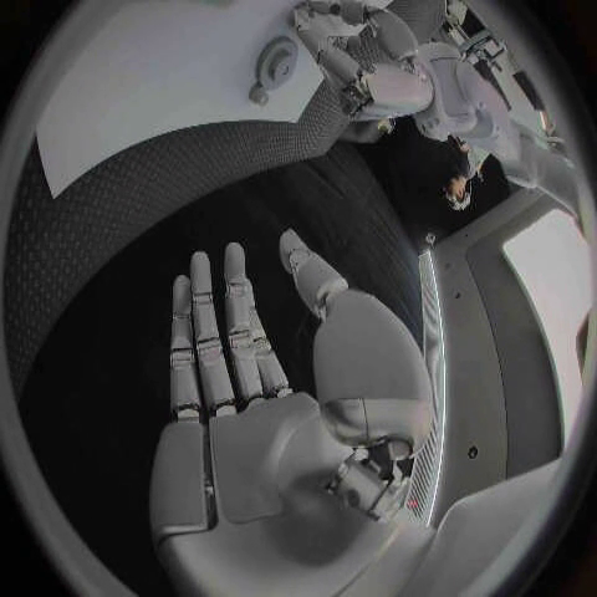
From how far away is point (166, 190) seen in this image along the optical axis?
168 mm

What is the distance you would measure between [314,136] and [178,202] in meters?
0.431

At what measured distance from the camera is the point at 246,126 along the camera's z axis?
0.663 feet

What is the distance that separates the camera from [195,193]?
22.9 centimetres

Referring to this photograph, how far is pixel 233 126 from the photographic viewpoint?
0.181 m

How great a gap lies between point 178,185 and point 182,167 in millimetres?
26

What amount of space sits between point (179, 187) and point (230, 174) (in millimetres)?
115

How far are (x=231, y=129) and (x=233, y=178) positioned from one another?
111 mm

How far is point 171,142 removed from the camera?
4.84 inches

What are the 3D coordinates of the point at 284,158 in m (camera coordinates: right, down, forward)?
(-0.026, -0.315, 0.411)

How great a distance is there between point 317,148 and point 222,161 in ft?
1.561

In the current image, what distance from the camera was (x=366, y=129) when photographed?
112.6 cm

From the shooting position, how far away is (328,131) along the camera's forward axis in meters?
0.471

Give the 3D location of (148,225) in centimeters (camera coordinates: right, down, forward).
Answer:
(-20.6, -8.3, 17.7)

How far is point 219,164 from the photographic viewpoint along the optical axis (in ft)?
0.742

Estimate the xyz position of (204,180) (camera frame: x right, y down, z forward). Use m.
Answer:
(-0.144, -0.152, 0.225)

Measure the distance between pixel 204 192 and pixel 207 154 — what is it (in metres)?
0.071

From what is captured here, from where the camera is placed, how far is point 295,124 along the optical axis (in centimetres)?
30.0
